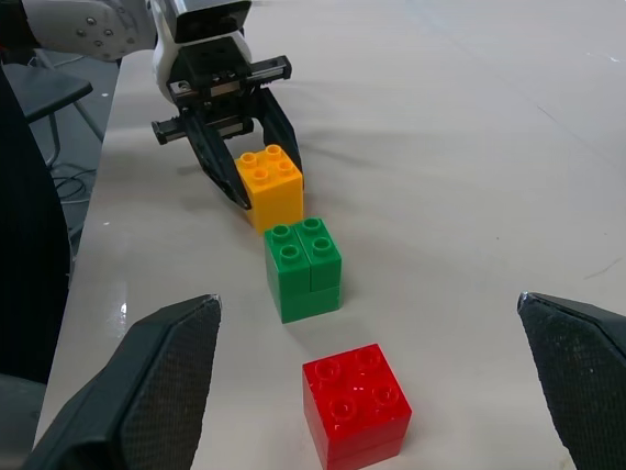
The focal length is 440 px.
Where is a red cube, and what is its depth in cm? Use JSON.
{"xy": [355, 405], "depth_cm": 14.4}
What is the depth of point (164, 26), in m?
0.242
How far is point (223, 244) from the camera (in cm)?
24.9
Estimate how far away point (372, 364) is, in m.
0.157
